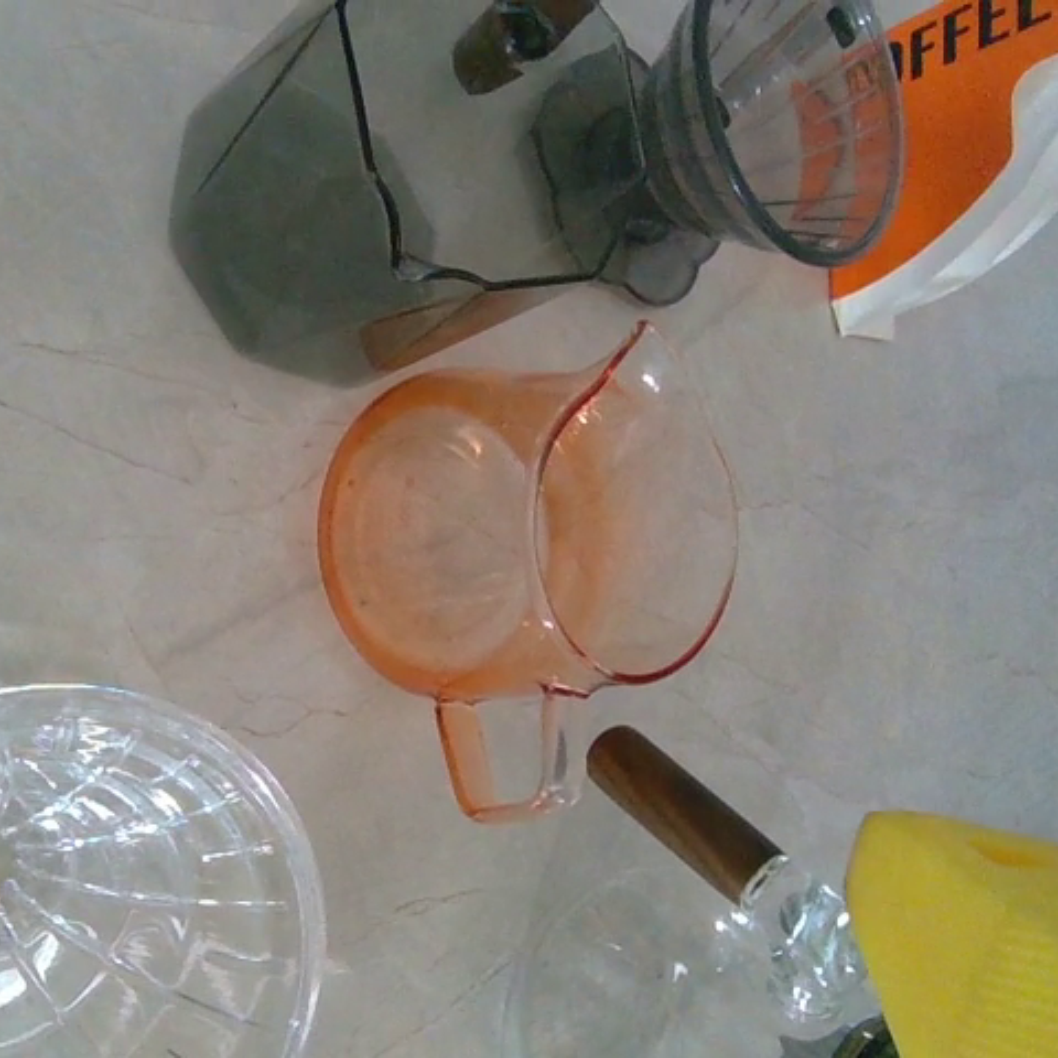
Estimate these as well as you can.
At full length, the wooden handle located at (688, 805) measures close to 6 centimeters.
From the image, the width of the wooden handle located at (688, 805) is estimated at 2 centimeters.
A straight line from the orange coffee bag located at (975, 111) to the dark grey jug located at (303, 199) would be 32 centimeters long.
